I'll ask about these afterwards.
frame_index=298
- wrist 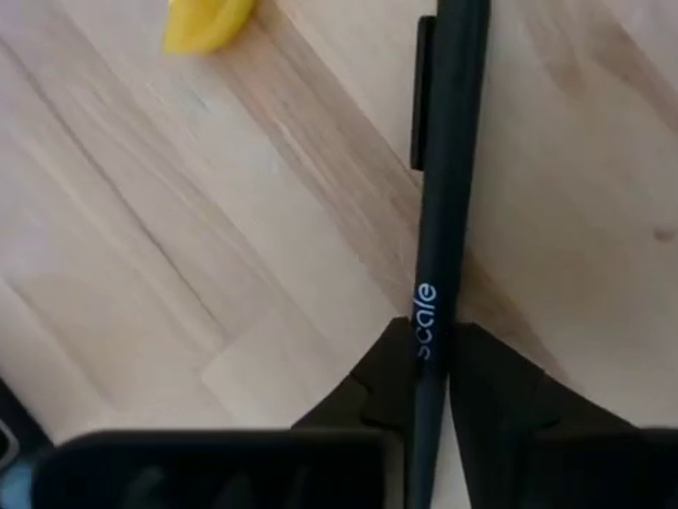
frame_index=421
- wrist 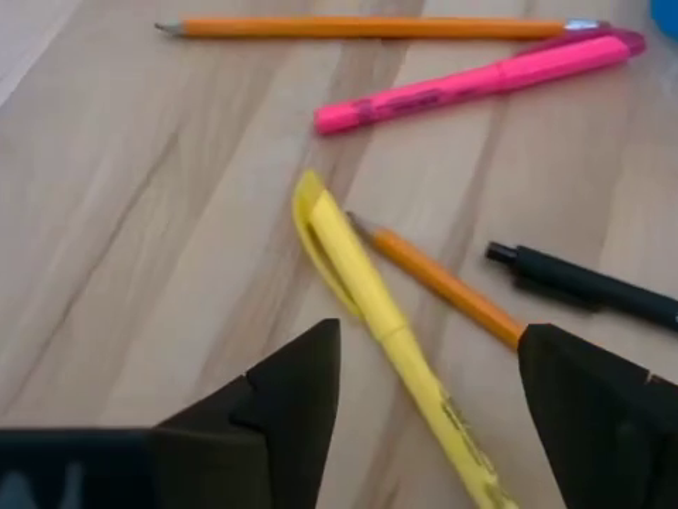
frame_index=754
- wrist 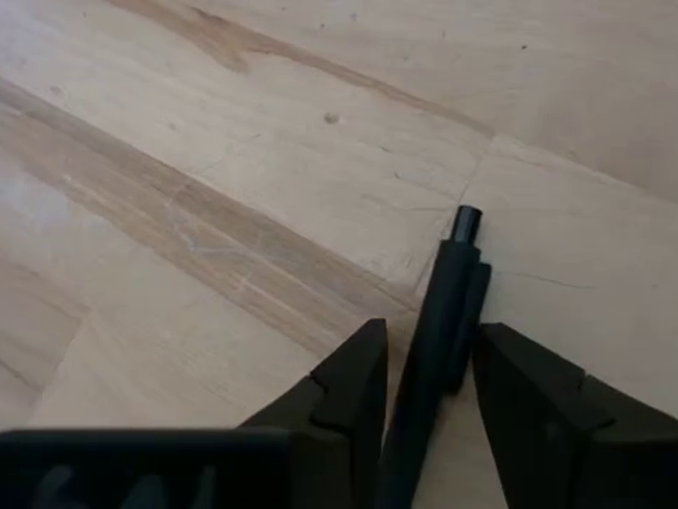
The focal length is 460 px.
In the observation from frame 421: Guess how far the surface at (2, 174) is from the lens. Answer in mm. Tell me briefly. It's 179 millimetres away.
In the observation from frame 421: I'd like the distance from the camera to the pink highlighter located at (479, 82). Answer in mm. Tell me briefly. Roughly 174 millimetres.
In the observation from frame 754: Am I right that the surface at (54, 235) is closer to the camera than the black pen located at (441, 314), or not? no
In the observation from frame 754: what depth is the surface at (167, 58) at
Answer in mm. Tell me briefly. Approximately 101 millimetres.
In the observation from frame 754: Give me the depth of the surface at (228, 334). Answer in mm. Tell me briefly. It's 89 millimetres away.
